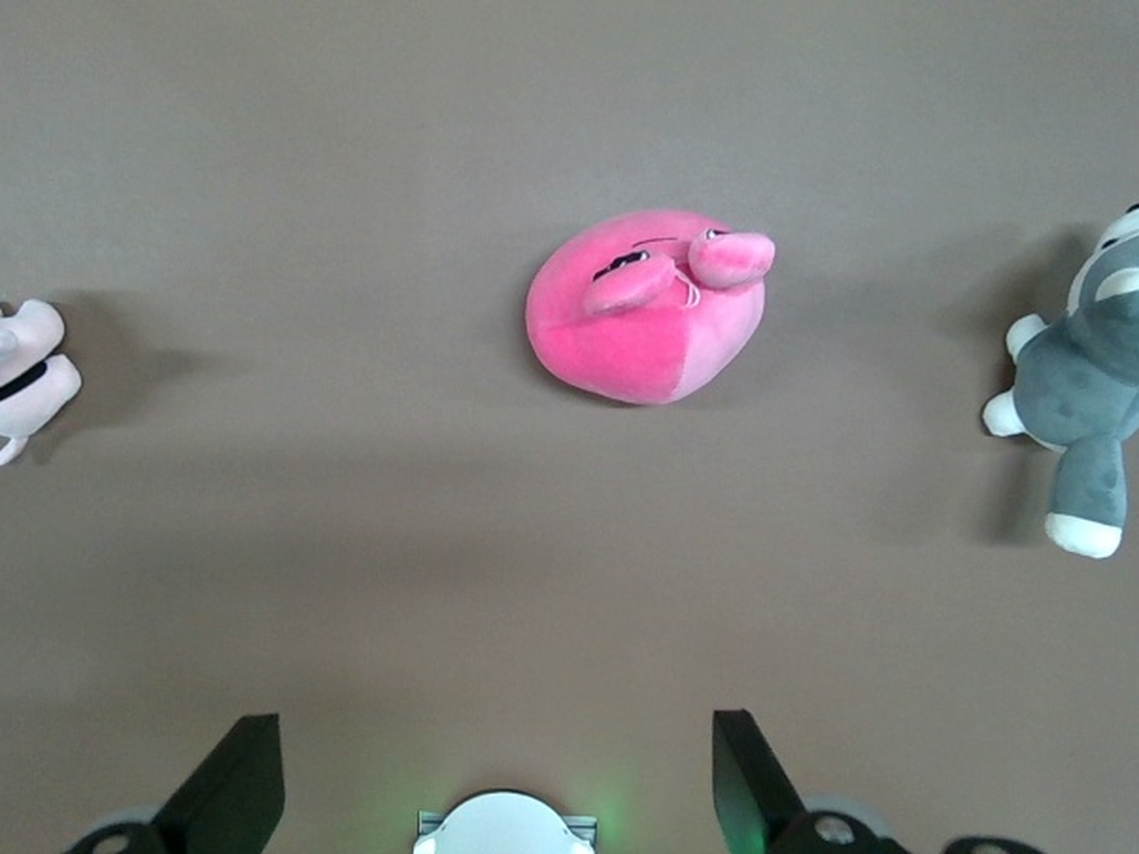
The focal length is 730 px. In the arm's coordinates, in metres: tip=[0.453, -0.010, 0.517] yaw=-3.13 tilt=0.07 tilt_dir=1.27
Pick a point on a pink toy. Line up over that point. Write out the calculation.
Pink toy: pixel (645, 303)
Where the gripper would land: (541, 418)
Gap right in the picture ~ 0.075 m
Gap up in the picture ~ 0.100 m
Picture right, in the arm's axes = (cos(yaw), sin(yaw)) = (cos(-3.13), sin(-3.13)) = (-1.000, -0.012)
Picture up, in the arm's axes = (-sin(yaw), cos(yaw)) = (0.012, -1.000)
Move = gap right * picture right + gap up * picture up = 0.075 * (-1.000, -0.012) + 0.100 * (0.012, -1.000) = (-0.074, -0.101) m
New position = tip + move = (0.453, -0.010) + (-0.074, -0.101) = (0.379, -0.111) m
Length of the move = sqrt((-0.074)**2 + (-0.101)**2) = 0.125 m
Lined up already (within 0.02 m)? 0.125 >= 0.02, so no
